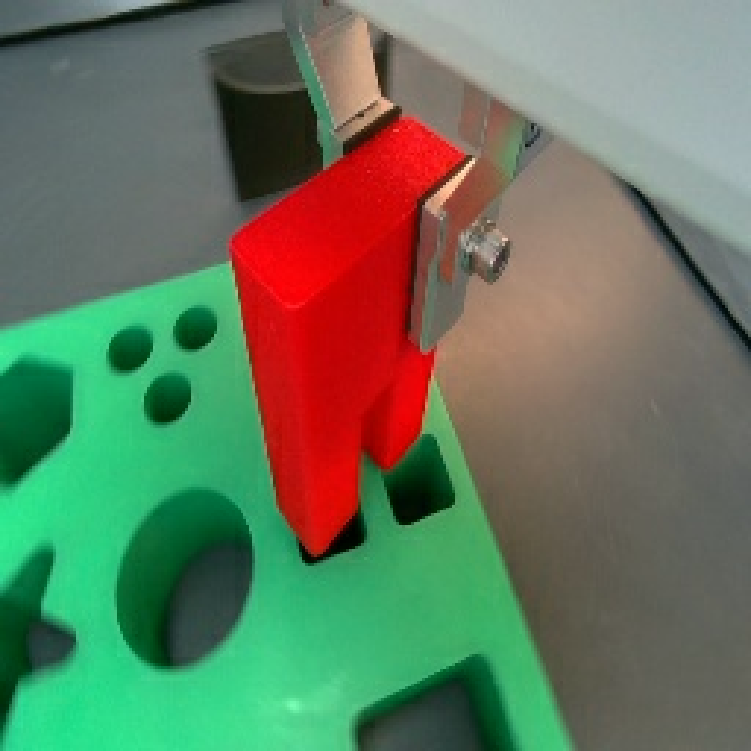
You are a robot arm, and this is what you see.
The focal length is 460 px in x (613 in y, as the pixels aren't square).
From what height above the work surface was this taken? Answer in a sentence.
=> The camera is at 22.9 cm.
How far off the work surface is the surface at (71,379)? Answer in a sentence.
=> Its height is 4.4 cm.
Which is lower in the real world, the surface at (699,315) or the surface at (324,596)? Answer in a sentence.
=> It's the surface at (699,315).
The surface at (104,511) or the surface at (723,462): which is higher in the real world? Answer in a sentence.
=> It's the surface at (104,511).
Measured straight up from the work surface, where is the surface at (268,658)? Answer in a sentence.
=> It's 5.0 cm up.
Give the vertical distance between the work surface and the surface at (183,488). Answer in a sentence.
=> It's 5.0 cm up.
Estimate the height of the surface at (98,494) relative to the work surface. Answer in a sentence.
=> Its height is 5.0 cm.
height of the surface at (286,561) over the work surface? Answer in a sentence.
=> It's 5.0 cm up.
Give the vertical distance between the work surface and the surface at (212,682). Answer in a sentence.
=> It's 5.0 cm up.
